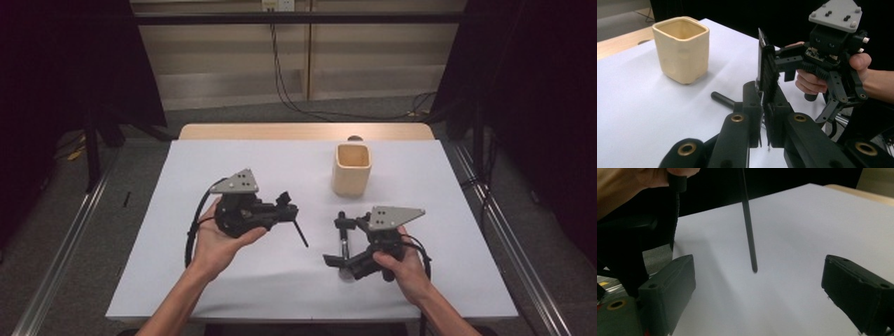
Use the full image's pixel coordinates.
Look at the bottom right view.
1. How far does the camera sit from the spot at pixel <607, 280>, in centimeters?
131.4 cm.
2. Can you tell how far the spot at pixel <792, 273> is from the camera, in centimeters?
23.2 cm.
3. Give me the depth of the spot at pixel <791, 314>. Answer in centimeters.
18.3 cm.
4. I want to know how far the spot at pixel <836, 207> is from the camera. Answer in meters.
0.380 m.
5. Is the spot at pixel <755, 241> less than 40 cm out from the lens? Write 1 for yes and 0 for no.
1
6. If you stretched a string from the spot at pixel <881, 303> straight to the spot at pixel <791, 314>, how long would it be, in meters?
0.135 m.
